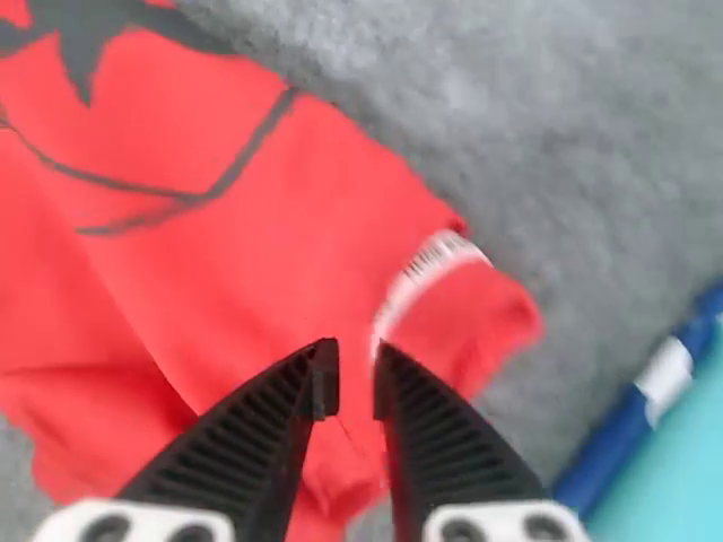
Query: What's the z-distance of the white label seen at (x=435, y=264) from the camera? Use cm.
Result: ~16.0 centimeters
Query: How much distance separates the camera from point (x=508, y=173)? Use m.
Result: ~0.164 meters
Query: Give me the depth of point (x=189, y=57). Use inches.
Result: ~5.8 inches
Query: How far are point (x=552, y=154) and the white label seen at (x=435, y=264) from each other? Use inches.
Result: ~2.0 inches
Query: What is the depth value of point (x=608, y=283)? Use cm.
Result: ~17.7 centimeters
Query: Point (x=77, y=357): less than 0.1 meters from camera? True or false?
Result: False
